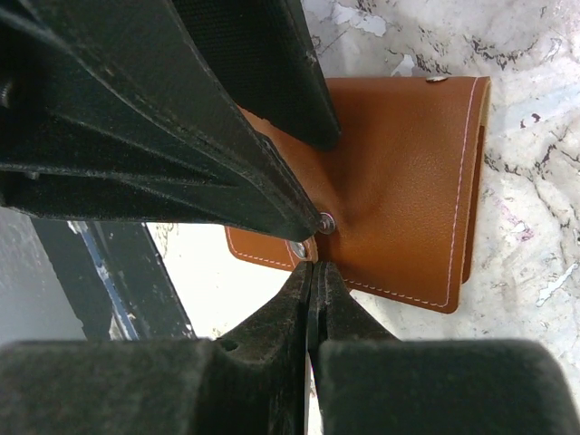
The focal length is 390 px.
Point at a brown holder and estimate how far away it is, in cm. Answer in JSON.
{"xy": [391, 183], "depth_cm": 13.6}
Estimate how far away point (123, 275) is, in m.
0.259
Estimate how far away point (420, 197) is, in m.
0.132
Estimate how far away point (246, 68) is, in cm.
11.7
